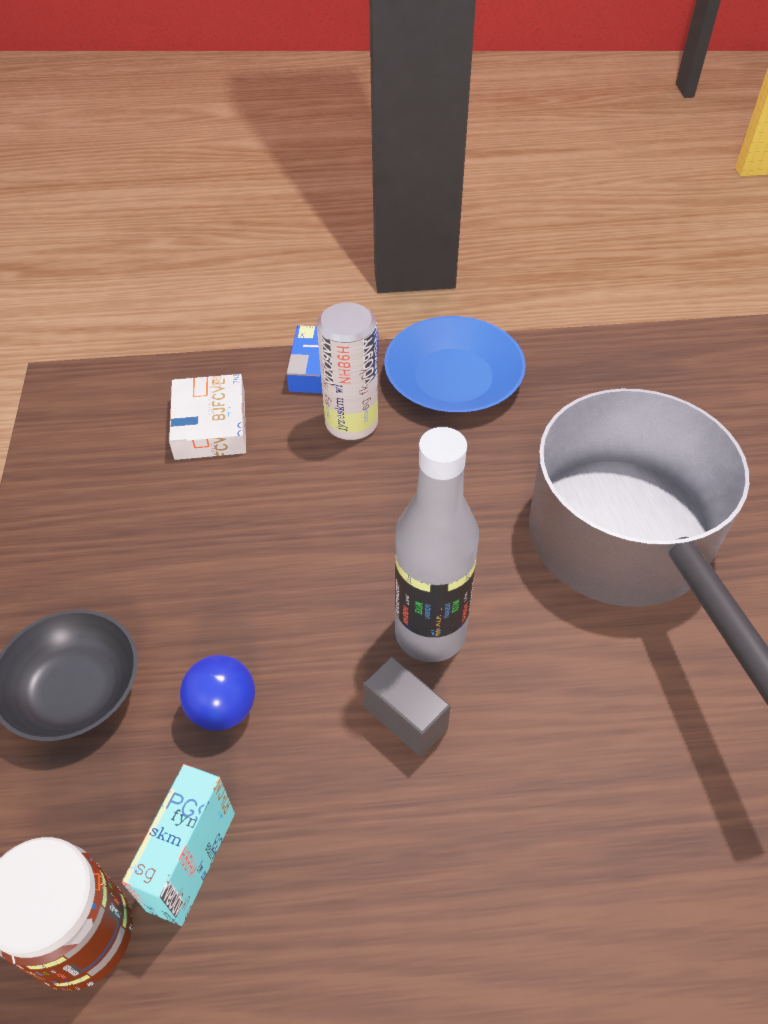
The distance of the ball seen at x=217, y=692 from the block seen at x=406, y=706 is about 13.9 centimeters.
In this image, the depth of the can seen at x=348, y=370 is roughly 79.7 centimeters.
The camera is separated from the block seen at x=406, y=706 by 65.1 centimeters.
